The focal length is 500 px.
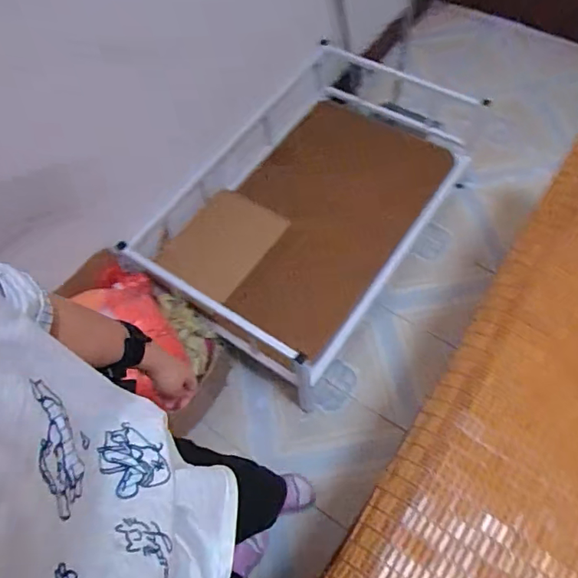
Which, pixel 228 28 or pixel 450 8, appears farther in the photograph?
pixel 450 8

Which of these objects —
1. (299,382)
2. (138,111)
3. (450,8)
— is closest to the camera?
(138,111)

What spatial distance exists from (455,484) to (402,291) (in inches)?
31.65

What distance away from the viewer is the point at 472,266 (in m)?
1.51

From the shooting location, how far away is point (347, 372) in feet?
4.75

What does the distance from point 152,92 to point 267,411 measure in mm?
945

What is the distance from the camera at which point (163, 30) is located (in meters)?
0.58

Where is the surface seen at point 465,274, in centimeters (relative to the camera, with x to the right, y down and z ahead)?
(53.0, -4.5, 151.4)

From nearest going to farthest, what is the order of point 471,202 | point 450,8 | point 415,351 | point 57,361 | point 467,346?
point 57,361
point 467,346
point 415,351
point 471,202
point 450,8

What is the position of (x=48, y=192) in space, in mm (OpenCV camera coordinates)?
(-421, -169, 883)

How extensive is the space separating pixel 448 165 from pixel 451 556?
1121mm

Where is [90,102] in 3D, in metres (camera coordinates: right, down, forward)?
(-0.284, -0.268, 0.723)

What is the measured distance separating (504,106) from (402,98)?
14.24 inches

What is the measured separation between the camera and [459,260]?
1534 mm

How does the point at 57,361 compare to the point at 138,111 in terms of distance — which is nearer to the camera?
the point at 57,361

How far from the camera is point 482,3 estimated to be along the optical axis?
194.3 cm

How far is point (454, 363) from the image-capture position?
3.124 feet

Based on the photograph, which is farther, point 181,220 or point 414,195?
point 414,195

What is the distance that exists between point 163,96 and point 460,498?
30.39 inches

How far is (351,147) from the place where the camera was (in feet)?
5.28

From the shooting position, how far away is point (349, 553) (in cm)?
80.4

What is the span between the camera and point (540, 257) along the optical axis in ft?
3.41

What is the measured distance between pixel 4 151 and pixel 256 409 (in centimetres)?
89.2
